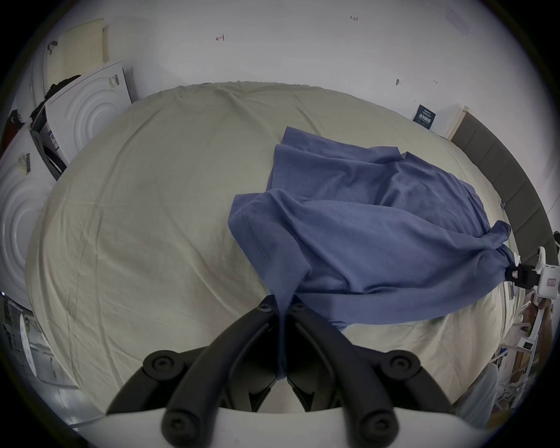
Prompt: Which sits further from the lens, the surface at (x=288, y=132) or the surface at (x=340, y=268)?
Response: the surface at (x=288, y=132)

Prompt: Estimate, in the real 3D scene, the distance from the surface at (x=147, y=320) to the surface at (x=376, y=320).
Response: 8.5 in

Prompt: please estimate depth for the surface at (x=364, y=114)
Response: 16.8 in

Prompt: Which sits further from the lens, the surface at (x=147, y=320) or the surface at (x=291, y=131)?
Response: the surface at (x=291, y=131)

Prompt: Check if the surface at (x=376, y=320) is closer to camera than the surface at (x=229, y=214).
Response: yep

